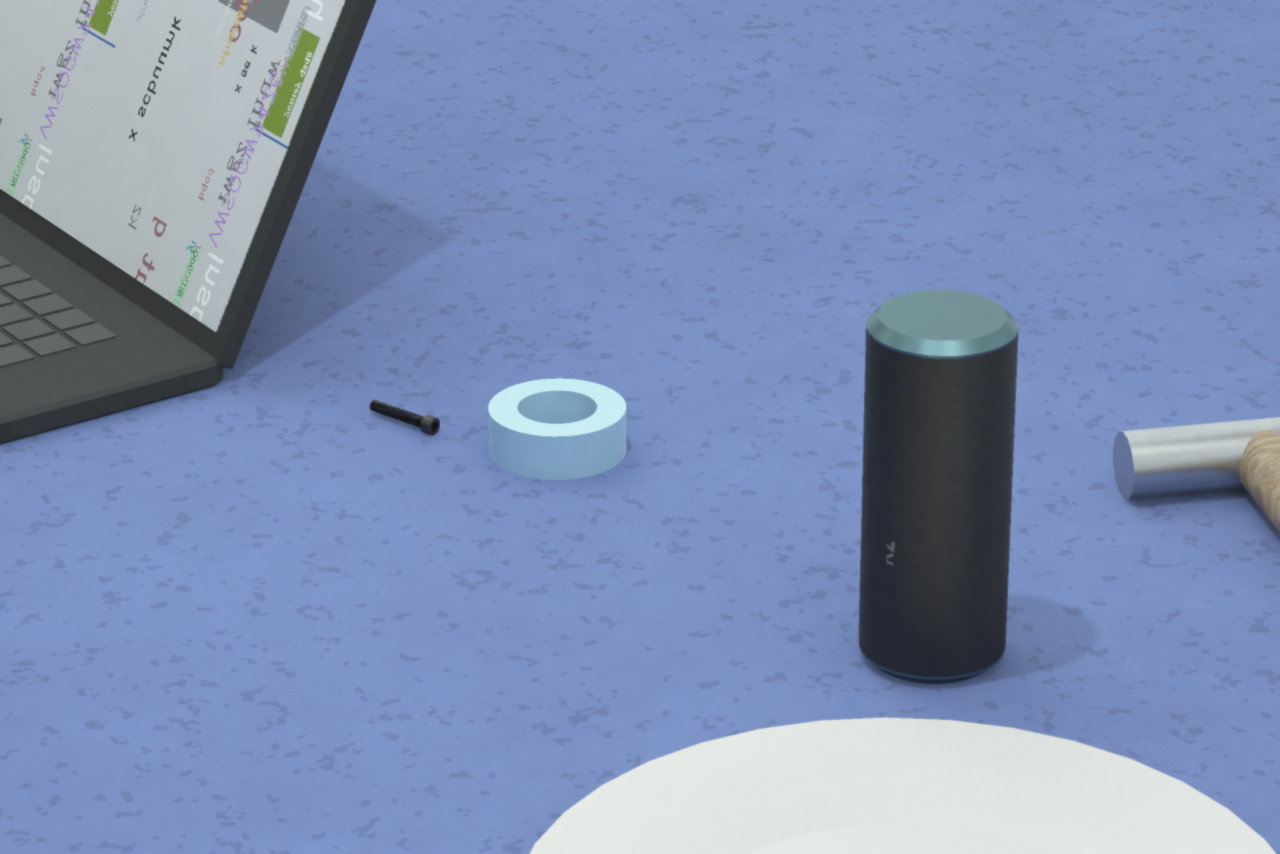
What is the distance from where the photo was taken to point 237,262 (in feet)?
5.67

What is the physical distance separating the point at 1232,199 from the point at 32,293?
1.795 feet

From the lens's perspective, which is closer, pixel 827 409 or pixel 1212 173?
pixel 827 409

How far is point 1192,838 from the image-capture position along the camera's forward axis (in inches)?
54.21

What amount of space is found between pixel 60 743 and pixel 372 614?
0.463 feet

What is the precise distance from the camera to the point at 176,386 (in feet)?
5.64

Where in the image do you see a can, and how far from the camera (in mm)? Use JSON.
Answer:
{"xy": [937, 485], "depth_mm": 1461}

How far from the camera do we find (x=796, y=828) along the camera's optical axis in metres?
1.40

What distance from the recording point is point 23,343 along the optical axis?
68.53 inches

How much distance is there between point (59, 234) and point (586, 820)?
0.55 m

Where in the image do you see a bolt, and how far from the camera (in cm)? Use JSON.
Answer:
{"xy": [407, 417], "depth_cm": 169.3}

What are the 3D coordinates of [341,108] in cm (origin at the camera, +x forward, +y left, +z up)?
(202.5, 14.4, 15.4)

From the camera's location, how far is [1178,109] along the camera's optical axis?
6.637ft

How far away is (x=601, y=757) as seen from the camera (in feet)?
4.76

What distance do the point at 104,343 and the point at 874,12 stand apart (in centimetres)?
56.2

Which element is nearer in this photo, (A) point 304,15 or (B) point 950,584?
(B) point 950,584

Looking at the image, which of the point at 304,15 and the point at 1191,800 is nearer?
the point at 1191,800

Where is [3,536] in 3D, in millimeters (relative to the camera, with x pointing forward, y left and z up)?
(1606, 244, -42)

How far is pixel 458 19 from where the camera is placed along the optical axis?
2.14 meters
